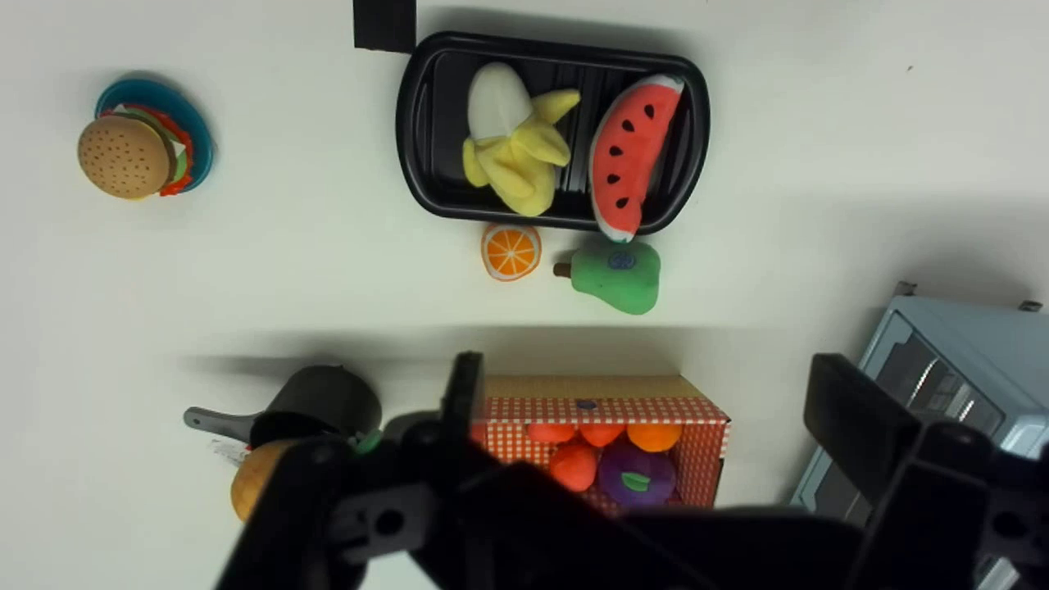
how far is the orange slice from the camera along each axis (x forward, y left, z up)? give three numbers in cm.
(53.5, 1.4, 4.3)
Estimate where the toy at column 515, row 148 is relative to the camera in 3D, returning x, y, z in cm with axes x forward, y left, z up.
(47.8, 1.0, 11.8)
